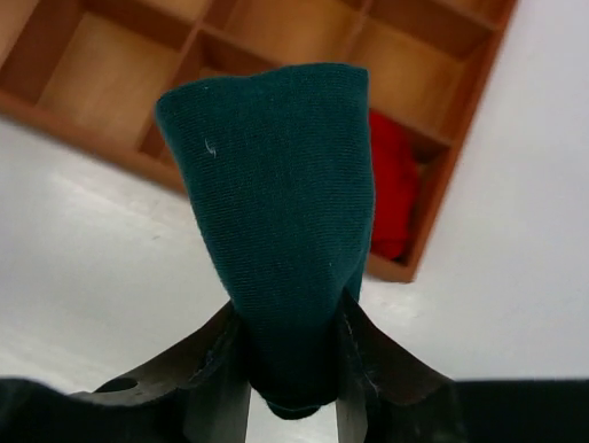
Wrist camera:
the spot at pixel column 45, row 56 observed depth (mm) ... 284
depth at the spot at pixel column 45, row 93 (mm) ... 293
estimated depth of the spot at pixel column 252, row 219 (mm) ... 113
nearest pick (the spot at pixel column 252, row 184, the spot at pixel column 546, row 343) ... spot at pixel column 252, row 184
